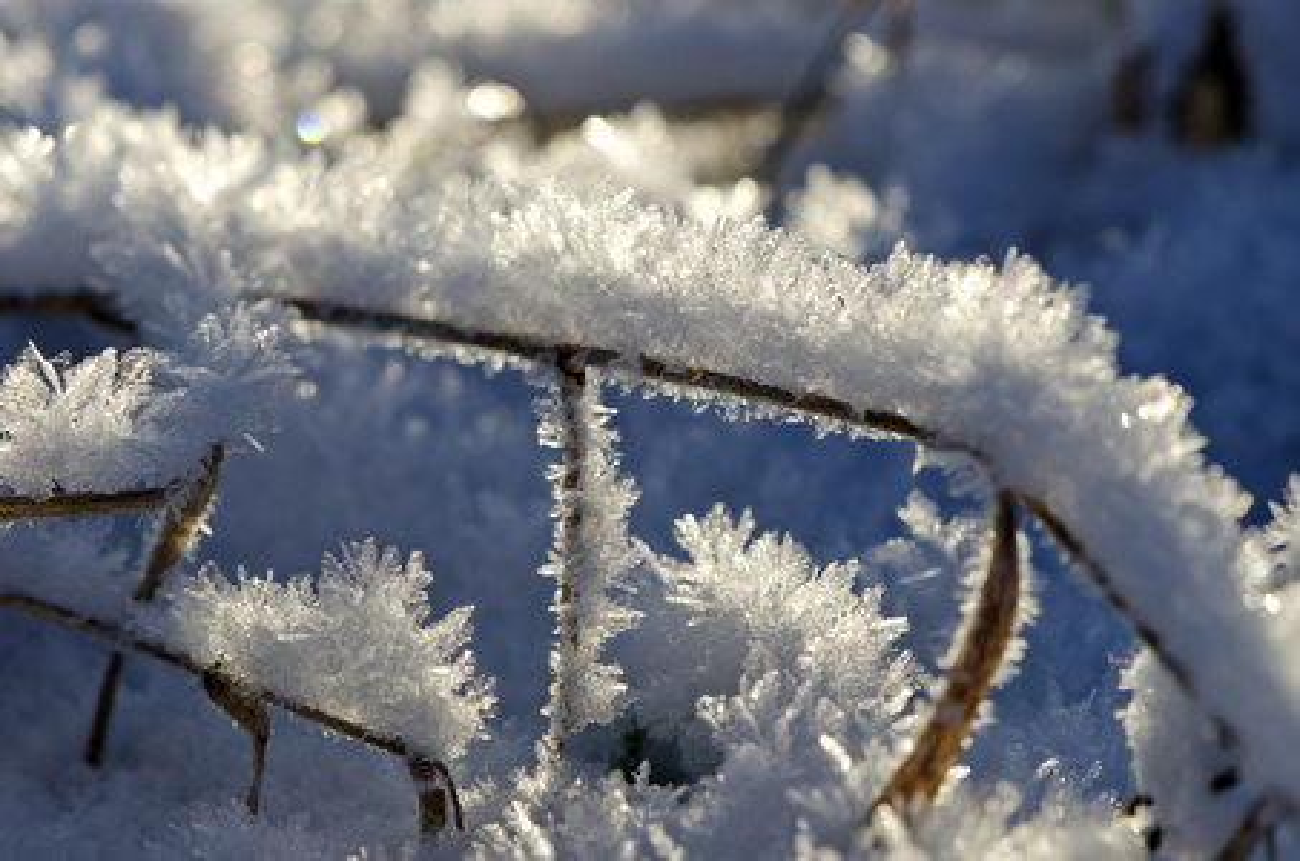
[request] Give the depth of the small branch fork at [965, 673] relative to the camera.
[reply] 150 mm
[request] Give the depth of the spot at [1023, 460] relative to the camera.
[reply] 149 mm
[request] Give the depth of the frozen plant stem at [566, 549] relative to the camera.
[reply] 172 mm
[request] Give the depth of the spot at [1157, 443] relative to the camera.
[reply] 147 mm
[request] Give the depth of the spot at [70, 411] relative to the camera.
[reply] 169 mm
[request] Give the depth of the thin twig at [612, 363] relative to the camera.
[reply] 171 mm
